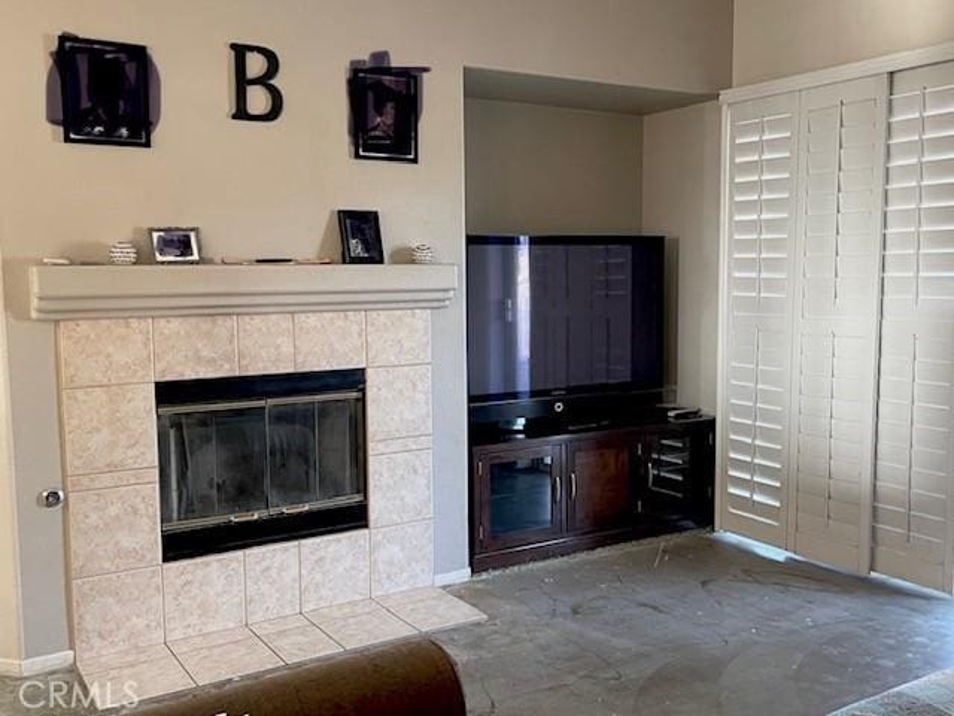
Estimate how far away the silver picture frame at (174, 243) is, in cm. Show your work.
Endpoints: (150, 245), (200, 245)
True size ≈ 18.5 cm
Size in the image = 200 - 150 = 50 px
Focal length ≈ 890 px
Distance from the camera = focal length · true size / size in the image = 890 · 18.5 / 50 = 329.3 cm
